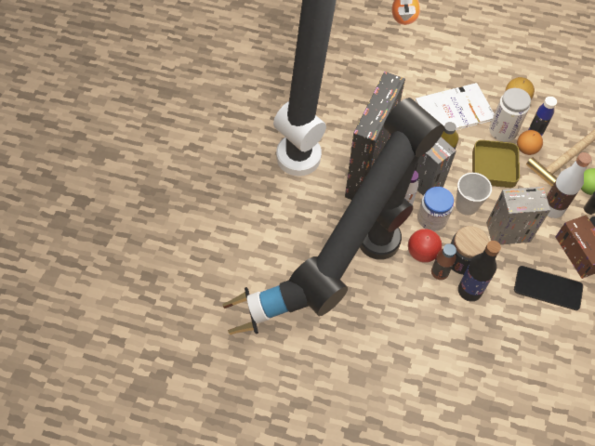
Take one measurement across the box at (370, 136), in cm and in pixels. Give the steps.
Actual size ≈ 30.0 cm
Edges: (346, 186), (400, 77)
Size in pixels = √((400 - 346)² + (186 - 77)²) = 122 px
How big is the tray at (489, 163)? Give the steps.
Actual size ≈ 12.5 cm
Edges: (472, 163), (519, 163)
Size in pixels = 519 - 472 = 47 px
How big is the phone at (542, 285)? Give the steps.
Actual size ≈ 15.9 cm
Edges: (516, 278), (581, 297)
Size in pixels = √((581 - 516)² + (297 - 278)²) = 68 px
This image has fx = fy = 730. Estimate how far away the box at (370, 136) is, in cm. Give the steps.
Distance = focal length × actual size / size in pixels = 730 × 30.0 / 122 = 179.5 cm
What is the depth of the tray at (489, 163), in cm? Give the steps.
Distance = focal length × actual size / size in pixels = 730 × 12.5 / 47 = 194.1 cm
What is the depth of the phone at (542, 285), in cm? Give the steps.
Distance = focal length × actual size / size in pixels = 730 × 15.9 / 68 = 170.7 cm
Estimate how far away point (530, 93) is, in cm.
200.6
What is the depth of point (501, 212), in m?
1.751
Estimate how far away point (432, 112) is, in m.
2.028
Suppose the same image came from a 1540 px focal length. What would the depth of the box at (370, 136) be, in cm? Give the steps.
Distance = focal length × actual size / size in pixels = 1540 × 30.0 / 122 = 378.7 cm
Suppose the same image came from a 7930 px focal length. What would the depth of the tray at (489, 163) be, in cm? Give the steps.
Distance = focal length × actual size / size in pixels = 7930 × 12.5 / 47 = 2109.0 cm
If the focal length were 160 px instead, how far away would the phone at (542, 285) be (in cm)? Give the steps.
Distance = focal length × actual size / size in pixels = 160 × 15.9 / 68 = 37.4 cm
